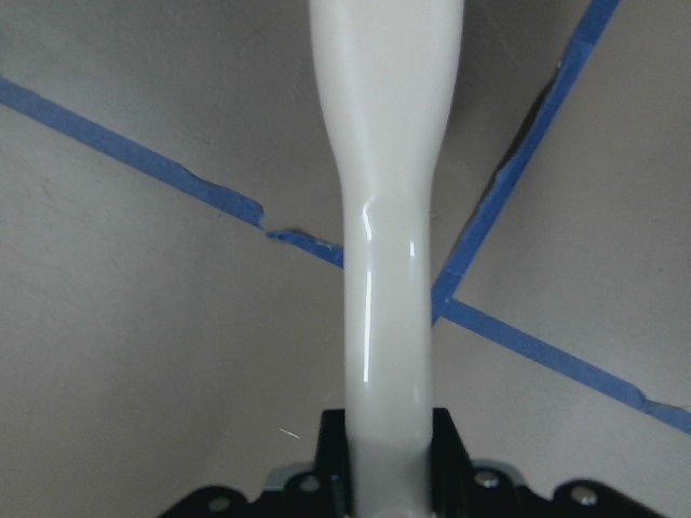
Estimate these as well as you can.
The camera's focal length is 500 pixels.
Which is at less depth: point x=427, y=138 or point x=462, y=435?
Point x=427, y=138.
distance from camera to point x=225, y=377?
Around 23.2 centimetres.
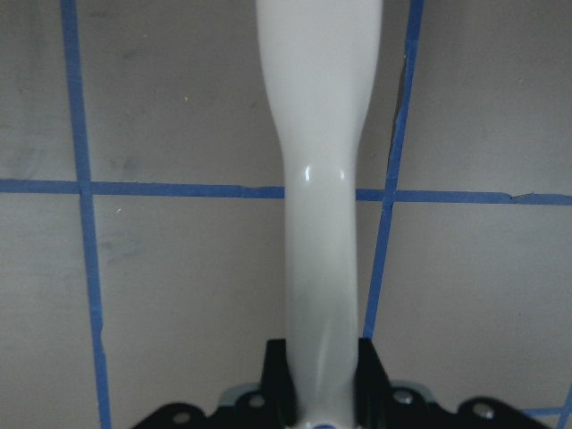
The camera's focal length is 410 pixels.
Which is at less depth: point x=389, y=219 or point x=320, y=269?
Point x=320, y=269.
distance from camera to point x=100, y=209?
Around 31.6 centimetres.
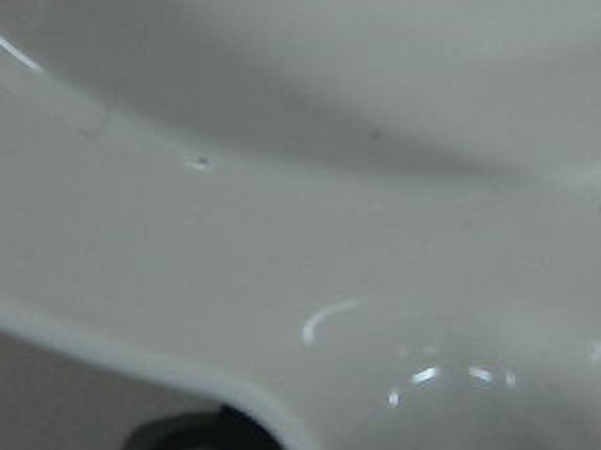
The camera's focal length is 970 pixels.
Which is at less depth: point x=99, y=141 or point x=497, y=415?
Point x=497, y=415.
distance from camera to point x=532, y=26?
Around 15.0 centimetres.
